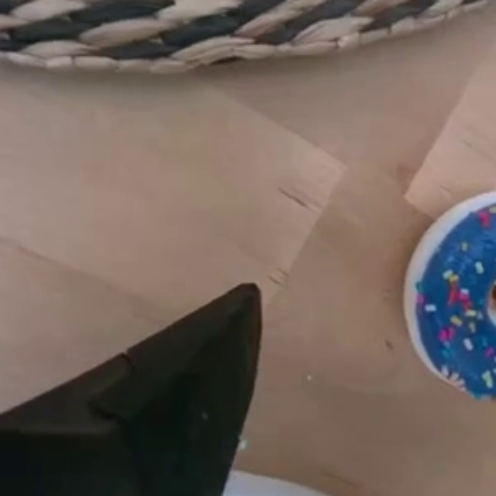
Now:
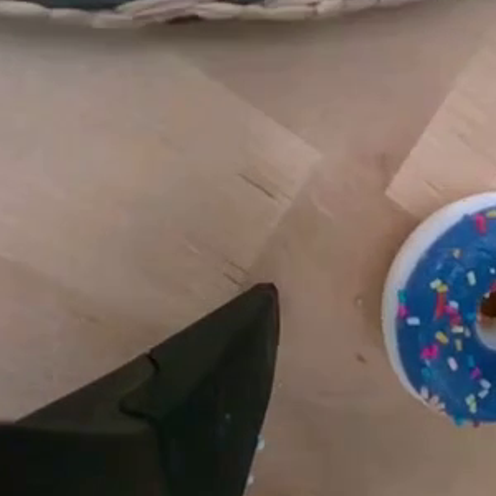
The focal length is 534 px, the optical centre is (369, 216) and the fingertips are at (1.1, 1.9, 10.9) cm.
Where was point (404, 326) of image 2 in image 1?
[423, 313]
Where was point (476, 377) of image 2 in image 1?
[491, 355]
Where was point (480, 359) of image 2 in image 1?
[493, 339]
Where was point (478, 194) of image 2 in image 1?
[485, 193]
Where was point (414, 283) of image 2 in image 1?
[429, 274]
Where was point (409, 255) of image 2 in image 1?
[425, 250]
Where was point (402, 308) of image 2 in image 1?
[420, 297]
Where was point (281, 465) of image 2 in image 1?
[314, 444]
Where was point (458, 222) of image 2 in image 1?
[465, 218]
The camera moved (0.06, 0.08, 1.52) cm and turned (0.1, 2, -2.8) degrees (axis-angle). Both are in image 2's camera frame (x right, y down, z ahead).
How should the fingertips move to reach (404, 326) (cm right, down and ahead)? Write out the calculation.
Same point in image 1: (423, 313)
Lens distortion: small
Corrected for the turn = (423, 313) rotated by (-0.1, -2, 2.8) degrees = (399, 316)
Disparity in y = 316 - 326 = -10 px
Pixels from centre = 316 - 216 = 100 px
Depth = (focal length * move down - pixels from centre * move ahead) / disparity = (534 * 0.08 - 100 * 1.52) / (-10) = (42.72 - 152) / (-10) = -109.28 / (-10) = 10.9 cm
Right of the camera = (x - centre x) * depth / focal length = (404 - 369) * 10.9 / 534 = 0.7 cm
Down from the camera = (y - centre y) * depth / focal length = (326 - 216) * 10.9 / 534 = 2.2 cm
Offset = (right, down, depth) - fingertips = (0.7, 2.2, 10.9) - (1.1, 1.9, 10.9) = (-0.4, 0.3, 0.0) cm
Would the fingertips close on that exact spot? yes
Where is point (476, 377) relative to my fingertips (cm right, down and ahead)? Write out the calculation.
Same point in image 1: (491, 355)
Lens distortion: small
Corrected for the turn = (491, 355) rotated by (-0.1, -2, 2.8) degrees = (465, 360)
Disparity in y = 360 - 377 = -17 px
Pixels from centre = 360 - 216 = 144 px
Depth = (focal length * move down - pixels from centre * move ahead) / disparity = (534 * 0.08 - 144 * 1.52) / (-17) = (42.72 - 218.88) / (-17) = -176.16 / (-17) = 10.4 cm
Right of the camera = (x - centre x) * depth / focal length = (476 - 369) * 10.4 / 534 = 2.1 cm
Down from the camera = (y - centre y) * depth / focal length = (377 - 216) * 10.4 / 534 = 3.1 cm
Offset = (right, down, depth) - fingertips = (2.1, 3.1, 10.4) - (1.1, 1.9, 10.9) = (1.0, 1.2, -0.5) cm
Would the fingertips close on that exact spot? maybe
